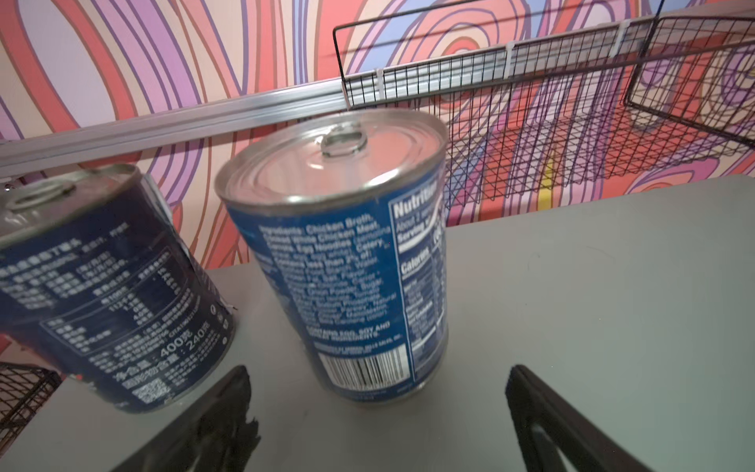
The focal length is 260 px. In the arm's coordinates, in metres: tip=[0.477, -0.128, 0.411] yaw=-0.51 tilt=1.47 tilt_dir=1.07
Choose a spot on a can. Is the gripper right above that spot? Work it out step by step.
Can: pixel (331, 192)
Spot straight below the gripper: (391, 444)
Offset right in the image ≈ -0.003 m
Offset up in the image ≈ 0.012 m
Image right, in the arm's axes = (cos(yaw), sin(yaw)) = (cos(-0.51), sin(-0.51)) = (0.873, -0.488)
Image up, in the arm's axes = (-sin(yaw), cos(yaw)) = (0.488, 0.873)
Move = offset right * image right + offset up * image up = -0.003 * (0.873, -0.488) + 0.012 * (0.488, 0.873) = (0.003, 0.012) m
Goal = tip + move = (0.477, -0.128) + (0.003, 0.012) = (0.480, -0.116) m
Distance to move = sqrt(0.003^2 + 0.012^2) = 0.012 m
Lined up (within 0.02 m)? 0.012 < 0.02, so yes
